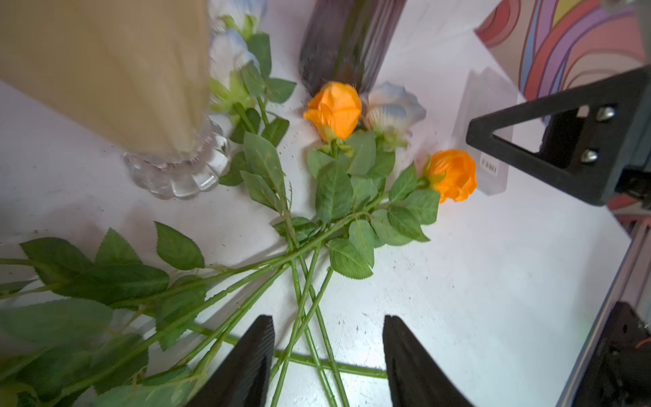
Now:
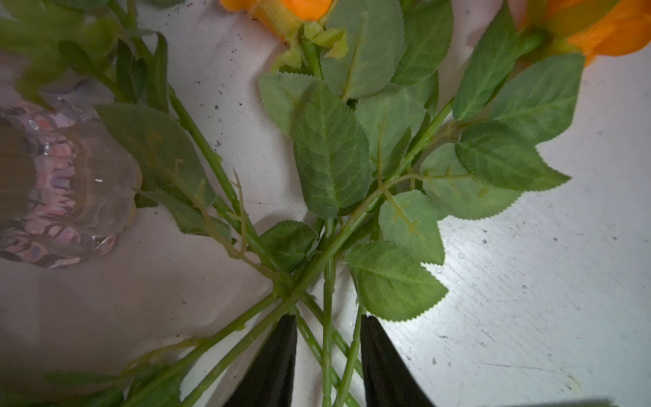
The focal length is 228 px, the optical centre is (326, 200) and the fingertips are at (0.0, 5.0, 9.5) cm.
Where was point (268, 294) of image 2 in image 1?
[280, 253]
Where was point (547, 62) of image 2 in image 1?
[426, 190]
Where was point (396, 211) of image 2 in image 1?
[357, 229]
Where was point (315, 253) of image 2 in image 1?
[313, 237]
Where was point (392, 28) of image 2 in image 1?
[371, 154]
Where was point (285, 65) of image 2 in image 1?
[321, 149]
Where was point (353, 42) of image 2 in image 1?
[354, 153]
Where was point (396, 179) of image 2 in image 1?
[361, 213]
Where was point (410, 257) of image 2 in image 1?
[358, 253]
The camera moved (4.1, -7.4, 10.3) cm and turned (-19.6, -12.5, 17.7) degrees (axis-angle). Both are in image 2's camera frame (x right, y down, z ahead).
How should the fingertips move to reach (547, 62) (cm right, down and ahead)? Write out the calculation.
Match in image 1: (426, 190)
Lens distortion: small
Corrected for the turn = (426, 190) rotated by (19.6, 12.5, -17.7) degrees = (484, 52)
Parallax in x = 484 - 547 = -63 px
Pixels from centre = 484 - 326 = 158 px
Depth = (focal length · move right - pixels from centre · move ahead) / parallax = (228 · 4.1 - 158 · 10.3) / (-63) = (934.8 - 1627.4) / (-63) = -692.6 / (-63) = 11.0 cm
Right of the camera ≈ 10.7 cm
Down from the camera ≈ -6.3 cm
Offset = (right, down, depth) - fingertips = (10.7, -6.3, 11.0) - (0.0, 5.0, 9.5) = (10.7, -11.3, 1.5) cm
Would the fingertips close on that exact spot? no
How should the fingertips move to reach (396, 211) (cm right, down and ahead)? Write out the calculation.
Match in image 1: (357, 229)
Lens distortion: small
Corrected for the turn = (357, 229) rotated by (19.6, 12.5, -17.7) degrees = (407, 130)
Parallax in y = 130 - 211 = -81 px
Pixels from centre = 130 - 200 = -70 px
Depth = (focal length · move down - pixels from centre · move ahead) / parallax = (228 · (-7.4) - (-70) · 10.3) / (-81) = (-1687.2 - (-721)) / (-81) = -966.2 / (-81) = 11.9 cm
Right of the camera = (x - centre x) · depth / focal length = (396 - 326) · 11.9 / 228 = 3.7 cm
Down from the camera = (y - centre y) · depth / focal length = (211 - 200) · 11.9 / 228 = 0.6 cm
Offset = (right, down, depth) - fingertips = (3.7, 0.6, 11.9) - (0.0, 5.0, 9.5) = (3.7, -4.4, 2.4) cm
Would the fingertips close on that exact spot? no
